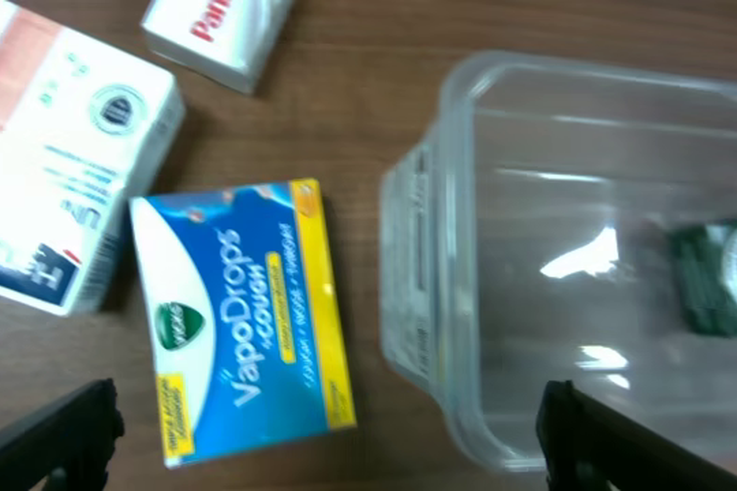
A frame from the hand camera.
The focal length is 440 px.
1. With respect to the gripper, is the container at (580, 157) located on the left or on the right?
right
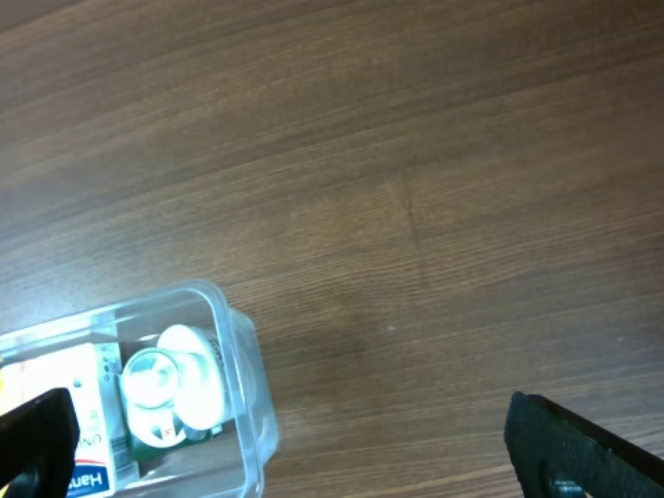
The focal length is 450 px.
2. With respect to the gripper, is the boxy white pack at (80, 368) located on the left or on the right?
left
